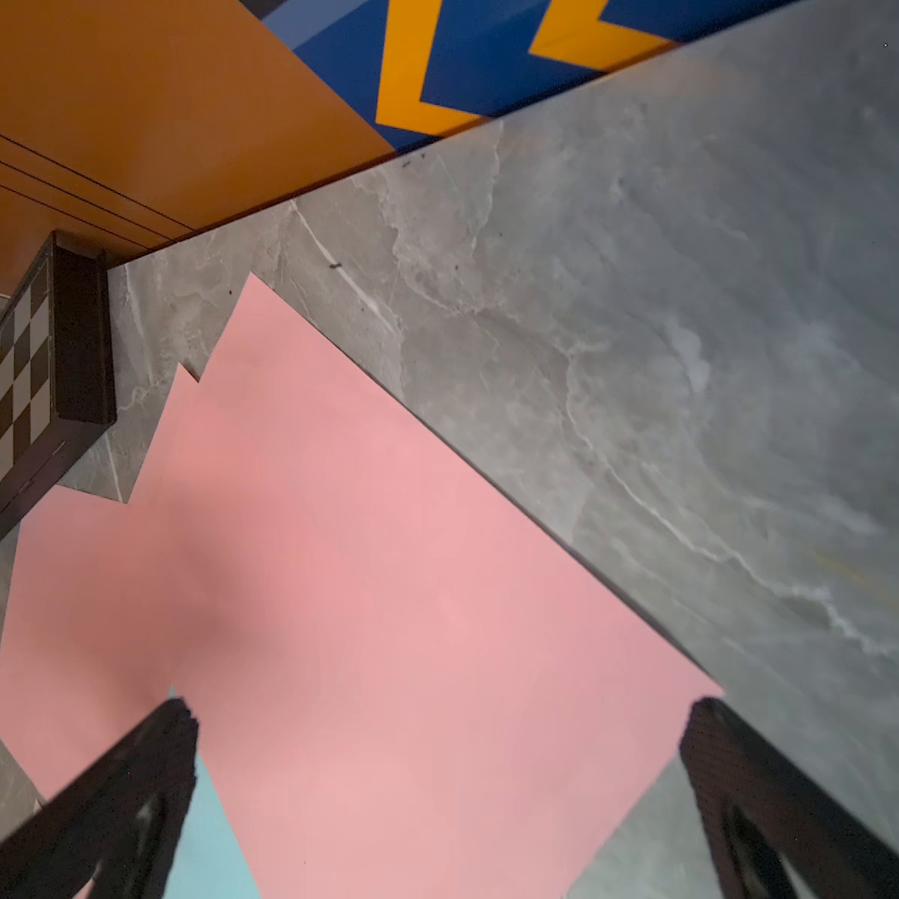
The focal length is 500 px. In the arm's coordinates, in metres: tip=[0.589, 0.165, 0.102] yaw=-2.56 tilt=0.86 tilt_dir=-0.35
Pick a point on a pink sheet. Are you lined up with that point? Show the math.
Pink sheet: at (438, 703)
Going straight down, the gripper lands at: (592, 652)
Offset right in the image ≈ -0.061 m
Offset up in the image ≈ -0.024 m
Image right, in the arm's axes = (cos(yaw), sin(yaw)) = (cos(-2.56), sin(-2.56)) = (-0.836, -0.549)
Image up, in the arm's axes = (-sin(yaw), cos(yaw)) = (0.549, -0.836)
Move = offset right * image right + offset up * image up = -0.061 * (-0.836, -0.549) + (-0.024) * (0.549, -0.836) = (0.038, 0.054) m
New position = tip + move = (0.589, 0.165) + (0.038, 0.054) = (0.627, 0.219) m
Length of the move = sqrt(0.038^2 + 0.054^2) = 0.066 m
Lined up (within 0.02 m)? 0.066 >= 0.02, so no
